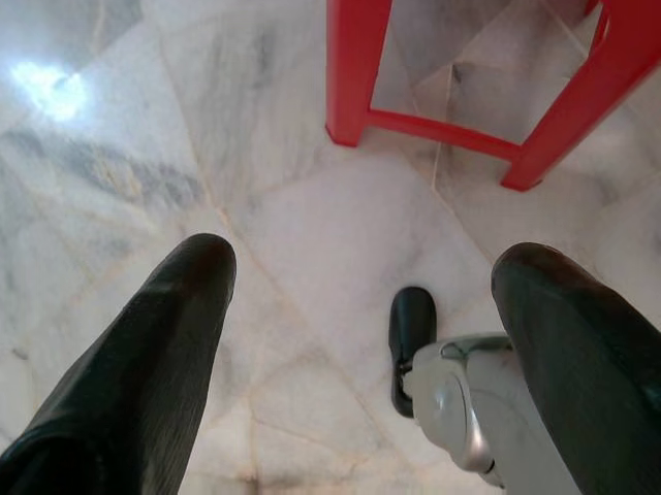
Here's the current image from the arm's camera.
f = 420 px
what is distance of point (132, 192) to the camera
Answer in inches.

About 27 inches

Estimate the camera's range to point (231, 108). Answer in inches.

About 27 inches

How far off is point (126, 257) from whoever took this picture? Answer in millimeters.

About 689 millimeters

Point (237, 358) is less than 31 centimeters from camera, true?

No

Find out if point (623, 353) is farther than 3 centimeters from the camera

Yes

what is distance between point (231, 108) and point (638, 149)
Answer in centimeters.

About 64 centimeters

